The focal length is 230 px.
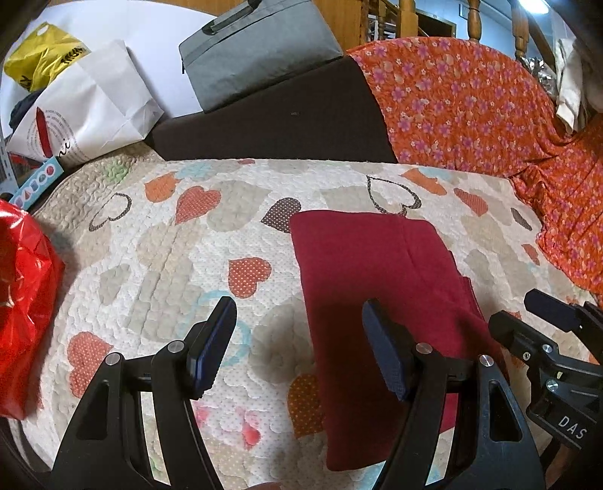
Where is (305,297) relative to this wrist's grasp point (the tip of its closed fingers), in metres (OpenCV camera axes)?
(0.007, 0.010, 0.074)

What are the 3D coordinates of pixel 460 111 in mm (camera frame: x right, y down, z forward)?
(395, -333, 392)

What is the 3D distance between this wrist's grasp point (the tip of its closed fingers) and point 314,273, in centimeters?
8.6

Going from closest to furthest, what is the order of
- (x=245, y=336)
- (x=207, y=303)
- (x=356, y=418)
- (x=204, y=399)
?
1. (x=356, y=418)
2. (x=204, y=399)
3. (x=245, y=336)
4. (x=207, y=303)

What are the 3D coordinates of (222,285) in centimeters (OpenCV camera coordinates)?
(-9.5, 4.8, 27.7)

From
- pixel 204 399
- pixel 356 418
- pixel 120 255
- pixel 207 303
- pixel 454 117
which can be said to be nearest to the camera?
pixel 356 418

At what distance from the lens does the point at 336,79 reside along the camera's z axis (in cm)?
39.8

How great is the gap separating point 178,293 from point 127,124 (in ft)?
1.592

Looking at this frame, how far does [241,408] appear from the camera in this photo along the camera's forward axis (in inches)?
6.77

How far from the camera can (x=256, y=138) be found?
499mm

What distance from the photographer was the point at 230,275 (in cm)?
28.9

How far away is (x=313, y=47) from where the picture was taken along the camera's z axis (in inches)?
14.09

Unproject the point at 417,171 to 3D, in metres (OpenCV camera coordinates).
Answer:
(0.284, -0.182, 0.485)

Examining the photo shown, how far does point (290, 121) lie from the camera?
1.550 ft

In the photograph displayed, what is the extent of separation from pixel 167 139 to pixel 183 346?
62.4 centimetres

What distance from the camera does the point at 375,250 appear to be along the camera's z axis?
228mm

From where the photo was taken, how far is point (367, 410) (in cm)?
12.5

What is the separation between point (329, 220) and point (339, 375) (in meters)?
0.166

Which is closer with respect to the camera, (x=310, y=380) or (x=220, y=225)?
(x=310, y=380)

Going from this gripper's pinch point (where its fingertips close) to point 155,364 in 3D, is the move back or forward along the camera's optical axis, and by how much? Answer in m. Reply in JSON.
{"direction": "back", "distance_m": 0.071}

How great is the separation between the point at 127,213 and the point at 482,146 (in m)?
0.868

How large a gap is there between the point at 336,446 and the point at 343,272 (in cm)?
15.2

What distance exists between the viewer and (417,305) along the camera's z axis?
18.3 centimetres

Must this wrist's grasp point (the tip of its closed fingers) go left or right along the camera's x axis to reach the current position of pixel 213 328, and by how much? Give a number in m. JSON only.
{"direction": "left", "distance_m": 0.033}

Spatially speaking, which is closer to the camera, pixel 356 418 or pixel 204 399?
pixel 356 418

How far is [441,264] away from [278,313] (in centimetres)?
18.6

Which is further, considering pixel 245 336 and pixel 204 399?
pixel 245 336
